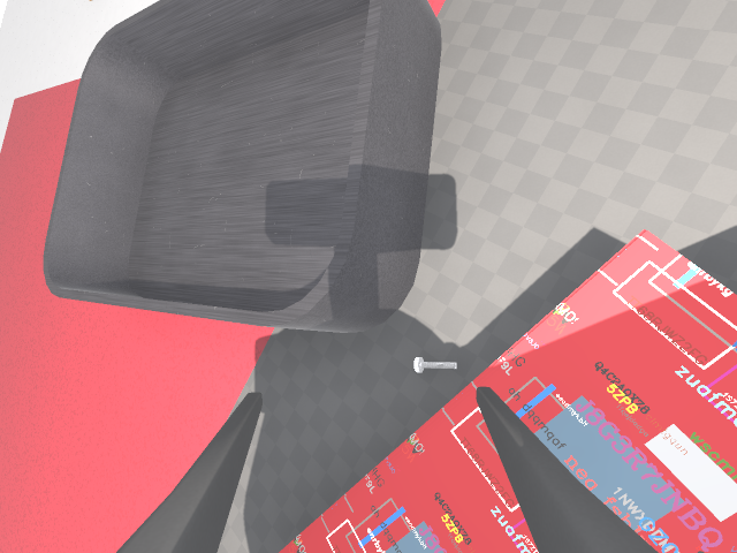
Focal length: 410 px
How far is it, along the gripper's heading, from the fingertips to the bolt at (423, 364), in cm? 5.7 cm
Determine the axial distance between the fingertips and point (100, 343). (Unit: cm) 21.4 cm
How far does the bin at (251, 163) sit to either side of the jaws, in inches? 2.9 in left
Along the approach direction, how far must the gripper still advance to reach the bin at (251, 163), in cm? 17.9 cm
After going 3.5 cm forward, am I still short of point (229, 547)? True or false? True
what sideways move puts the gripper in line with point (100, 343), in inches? 8.8 in left
